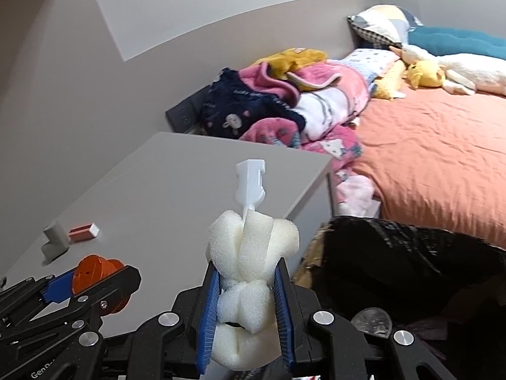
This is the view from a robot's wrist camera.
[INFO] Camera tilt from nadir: 53°
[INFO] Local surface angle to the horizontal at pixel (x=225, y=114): 41°
